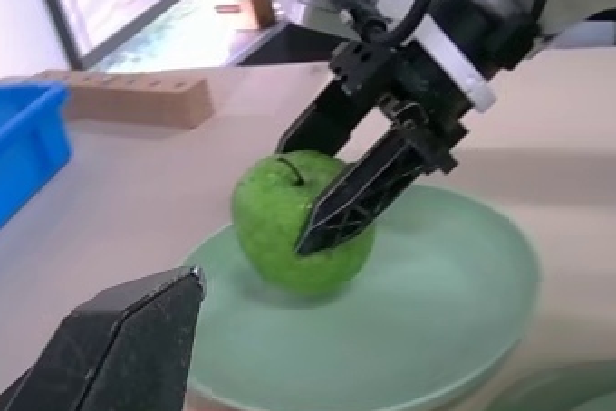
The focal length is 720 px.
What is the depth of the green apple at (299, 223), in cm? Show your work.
True size ≈ 7.4 cm
Edge pixels: (270, 156), (330, 291)
Size in the image = √((330 − 270)² + (291 − 156)²) = 148 px
Distance from the camera = focal length × true size / size in the image = 720 × 7.4 / 148 = 36.0 cm
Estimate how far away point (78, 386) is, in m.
0.068
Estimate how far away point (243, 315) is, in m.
0.376
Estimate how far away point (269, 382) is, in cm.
32.9
